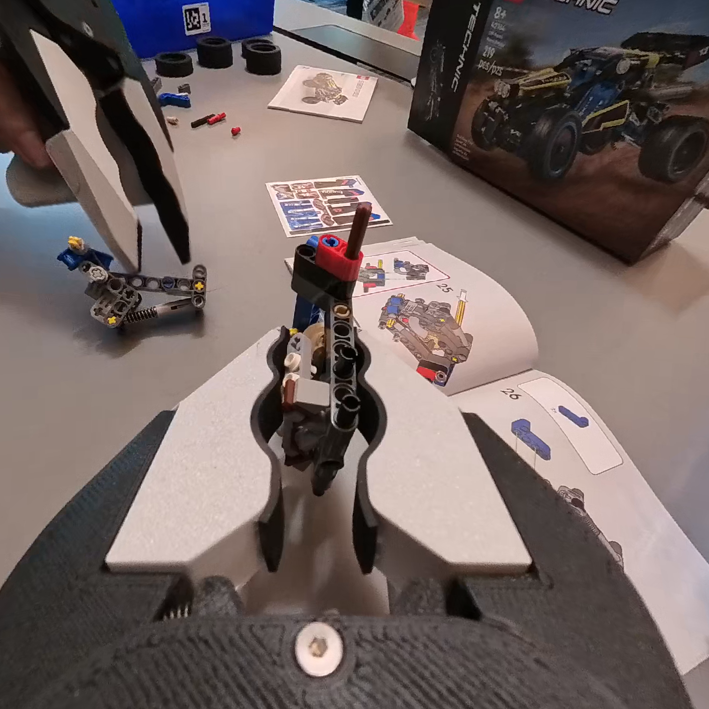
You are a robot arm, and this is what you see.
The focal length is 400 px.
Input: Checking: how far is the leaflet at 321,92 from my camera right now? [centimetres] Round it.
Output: It's roughly 48 centimeters from the lens.
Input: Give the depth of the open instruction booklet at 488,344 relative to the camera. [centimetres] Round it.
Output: Looks like 23 centimeters.
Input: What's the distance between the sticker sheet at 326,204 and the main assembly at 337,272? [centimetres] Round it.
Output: My estimate is 22 centimeters.
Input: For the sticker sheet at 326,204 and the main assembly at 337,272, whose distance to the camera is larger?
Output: I think the sticker sheet.
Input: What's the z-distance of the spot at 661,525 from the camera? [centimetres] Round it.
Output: It's roughly 19 centimeters from the lens.
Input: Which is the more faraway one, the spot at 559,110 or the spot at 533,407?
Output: Farther: the spot at 559,110
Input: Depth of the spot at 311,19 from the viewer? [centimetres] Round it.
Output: Approximately 70 centimeters.
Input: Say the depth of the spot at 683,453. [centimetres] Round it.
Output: Looks like 22 centimeters.
